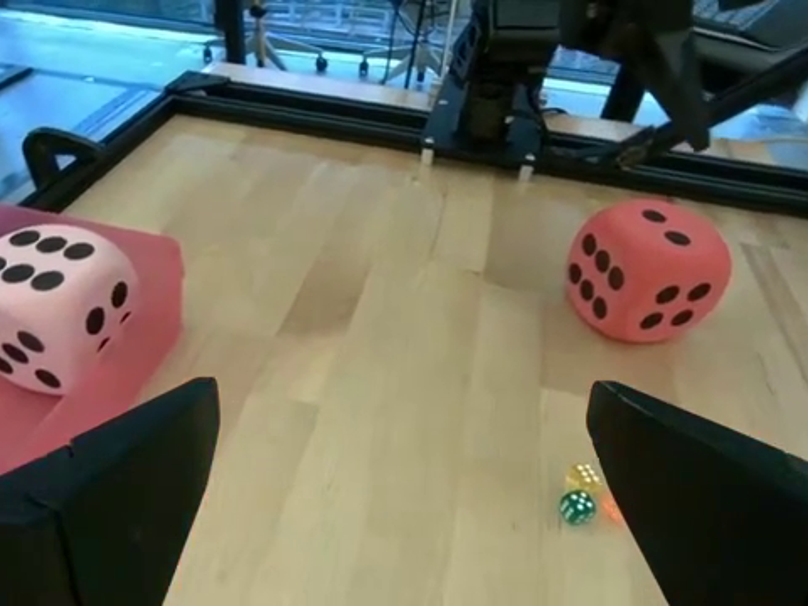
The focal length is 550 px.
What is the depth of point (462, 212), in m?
0.452
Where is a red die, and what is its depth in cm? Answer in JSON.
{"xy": [648, 258], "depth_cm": 31.7}
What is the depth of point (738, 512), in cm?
7.0
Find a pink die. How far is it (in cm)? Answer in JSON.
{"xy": [46, 287], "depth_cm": 26.3}
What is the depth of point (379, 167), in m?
0.501
